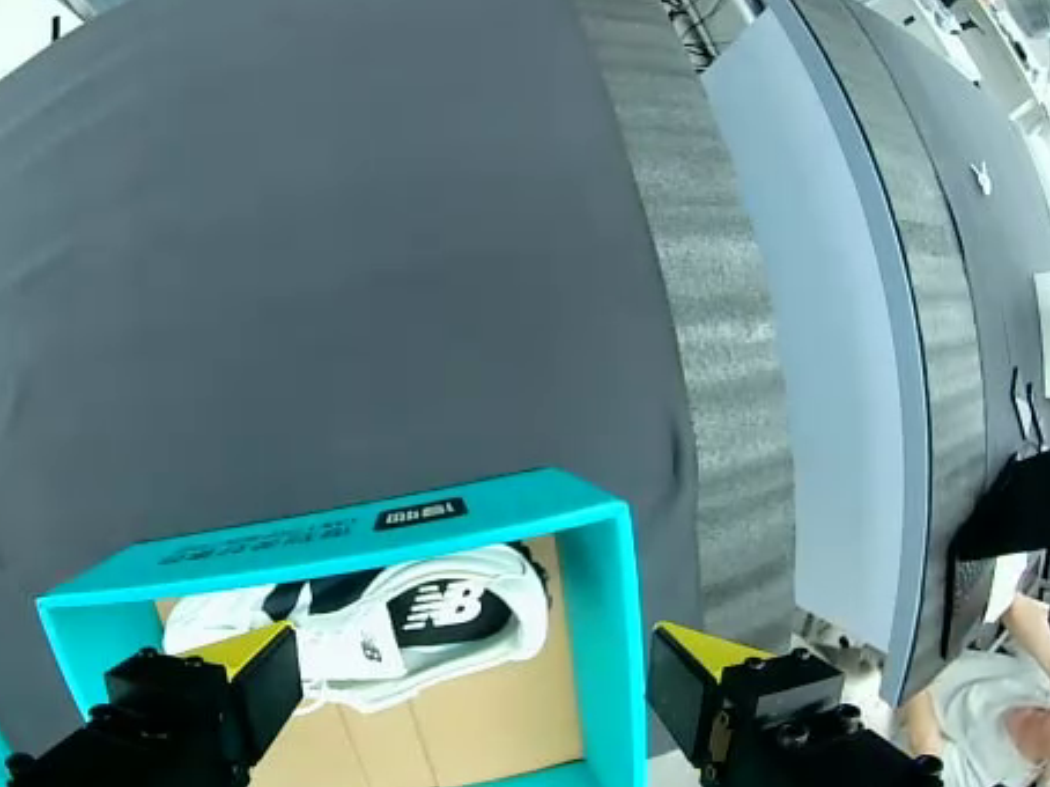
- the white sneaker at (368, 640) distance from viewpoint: 27.3 centimetres
